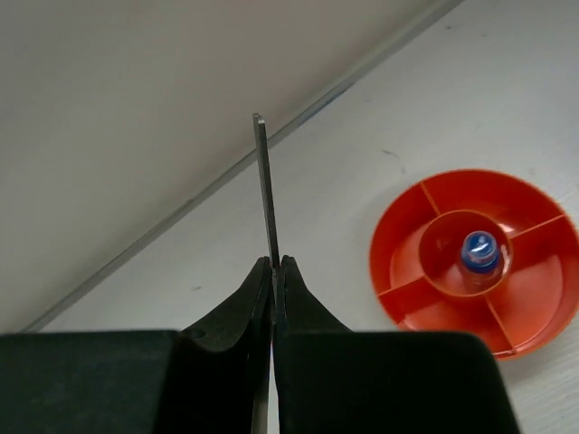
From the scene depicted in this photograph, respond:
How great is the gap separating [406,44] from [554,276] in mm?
335

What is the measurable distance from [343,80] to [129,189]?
341 millimetres

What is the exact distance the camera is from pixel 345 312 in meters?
0.402

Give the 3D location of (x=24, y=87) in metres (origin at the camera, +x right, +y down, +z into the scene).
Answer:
(-0.259, -0.129, 0.343)

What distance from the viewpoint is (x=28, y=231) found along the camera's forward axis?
0.493 m

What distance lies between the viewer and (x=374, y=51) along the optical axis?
49.3 cm

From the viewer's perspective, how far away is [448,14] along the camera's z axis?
0.452m

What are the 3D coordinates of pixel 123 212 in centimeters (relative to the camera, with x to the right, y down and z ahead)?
(-25.6, -1.2, 54.2)

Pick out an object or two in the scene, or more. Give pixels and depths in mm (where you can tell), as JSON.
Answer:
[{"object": "round bright-orange plastic holder", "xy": [435, 302], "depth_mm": 307}, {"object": "blue-capped clear bottle", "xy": [479, 251]}]

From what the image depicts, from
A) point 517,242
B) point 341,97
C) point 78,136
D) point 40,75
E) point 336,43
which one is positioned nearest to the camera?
point 517,242

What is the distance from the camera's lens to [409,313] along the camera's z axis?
0.309m

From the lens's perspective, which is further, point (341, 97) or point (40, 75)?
point (341, 97)

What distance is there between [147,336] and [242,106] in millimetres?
475

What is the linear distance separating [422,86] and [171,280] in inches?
17.42

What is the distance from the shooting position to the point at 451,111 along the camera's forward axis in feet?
1.351

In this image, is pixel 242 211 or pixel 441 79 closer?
pixel 441 79

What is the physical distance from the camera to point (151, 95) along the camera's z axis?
40.7 cm

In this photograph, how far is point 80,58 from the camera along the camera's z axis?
34.3 cm
